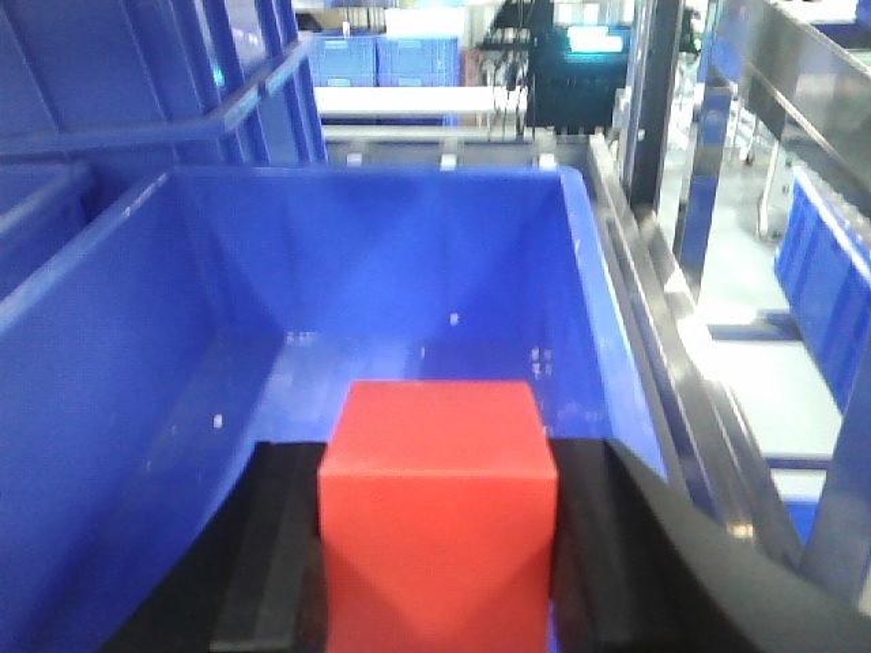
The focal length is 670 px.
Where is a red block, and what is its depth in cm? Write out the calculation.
Pixel: (438, 510)
Edges: (319, 516), (555, 516)
Size in pixels = 555 − 319 = 236 px
Real size ≈ 3.3 cm
Depth = focal length × real size ÷ size in pixels = 670 × 3.3 ÷ 236 = 9.4 cm
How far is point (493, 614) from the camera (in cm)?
9.9
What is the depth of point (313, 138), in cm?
84.3
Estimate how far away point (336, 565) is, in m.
0.096
